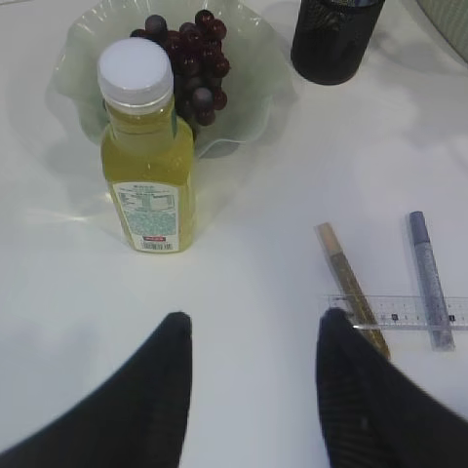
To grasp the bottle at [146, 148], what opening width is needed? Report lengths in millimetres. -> 60 millimetres
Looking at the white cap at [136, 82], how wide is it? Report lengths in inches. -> 1.5 inches
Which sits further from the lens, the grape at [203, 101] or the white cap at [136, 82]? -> the grape
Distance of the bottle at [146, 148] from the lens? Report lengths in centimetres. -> 29.9 centimetres
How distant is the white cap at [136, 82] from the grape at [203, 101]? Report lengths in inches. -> 7.1 inches
